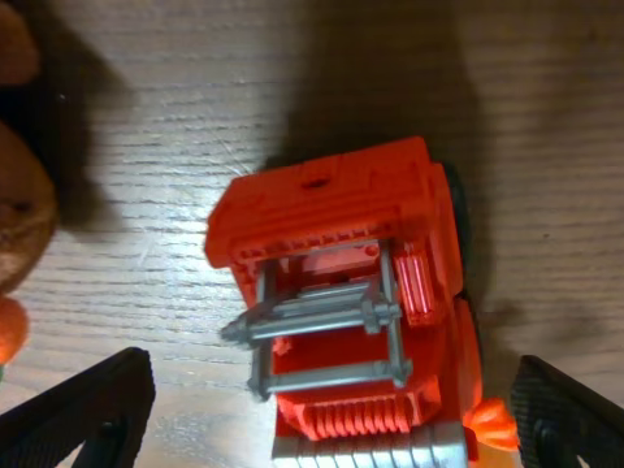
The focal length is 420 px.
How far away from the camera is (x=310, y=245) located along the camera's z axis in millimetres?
83

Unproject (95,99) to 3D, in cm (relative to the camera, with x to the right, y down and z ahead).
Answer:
(-6.4, -4.0, 12.6)

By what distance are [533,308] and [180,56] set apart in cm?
14.0

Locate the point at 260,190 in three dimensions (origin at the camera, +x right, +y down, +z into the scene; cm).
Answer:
(-1.2, -1.0, 9.9)

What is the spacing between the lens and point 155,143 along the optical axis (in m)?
0.131

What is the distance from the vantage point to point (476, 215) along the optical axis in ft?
0.430

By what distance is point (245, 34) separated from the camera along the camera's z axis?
0.372ft

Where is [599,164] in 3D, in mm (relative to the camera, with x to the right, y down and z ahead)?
(84, -20, 120)

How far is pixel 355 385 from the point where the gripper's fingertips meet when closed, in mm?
13

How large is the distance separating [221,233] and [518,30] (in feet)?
0.298

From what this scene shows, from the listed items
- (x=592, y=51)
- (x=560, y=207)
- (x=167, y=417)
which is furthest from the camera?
(x=167, y=417)

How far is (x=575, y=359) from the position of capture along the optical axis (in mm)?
153

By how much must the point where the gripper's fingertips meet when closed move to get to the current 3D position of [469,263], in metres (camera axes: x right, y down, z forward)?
(0.050, -0.025, 0.044)

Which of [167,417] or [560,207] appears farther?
[167,417]

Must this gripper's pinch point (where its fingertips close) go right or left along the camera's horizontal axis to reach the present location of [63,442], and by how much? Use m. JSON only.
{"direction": "left", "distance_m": 0.043}

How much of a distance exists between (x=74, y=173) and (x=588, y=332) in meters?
0.185

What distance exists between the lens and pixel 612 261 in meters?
0.133

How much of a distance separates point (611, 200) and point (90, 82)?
0.523 ft

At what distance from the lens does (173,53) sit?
118mm

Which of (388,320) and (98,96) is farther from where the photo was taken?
(98,96)

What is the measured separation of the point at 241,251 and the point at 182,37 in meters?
0.068

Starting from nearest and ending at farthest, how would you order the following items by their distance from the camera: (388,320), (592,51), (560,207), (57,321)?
(388,320), (592,51), (560,207), (57,321)

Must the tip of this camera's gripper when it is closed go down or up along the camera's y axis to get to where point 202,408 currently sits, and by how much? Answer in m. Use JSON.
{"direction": "down", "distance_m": 0.042}

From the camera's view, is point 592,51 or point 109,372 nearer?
point 109,372

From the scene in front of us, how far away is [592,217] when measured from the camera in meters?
0.127

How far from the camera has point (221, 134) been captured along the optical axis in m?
0.127

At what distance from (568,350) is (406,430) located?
0.333 feet
